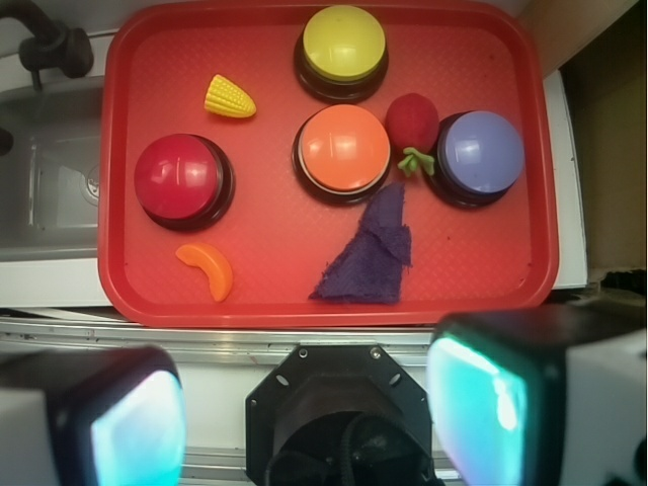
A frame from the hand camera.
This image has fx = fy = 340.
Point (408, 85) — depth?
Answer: The camera is 0.306 m from point (408, 85).
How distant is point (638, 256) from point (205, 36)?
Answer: Somewhere around 0.440 m.
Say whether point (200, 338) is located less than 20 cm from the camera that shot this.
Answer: No.
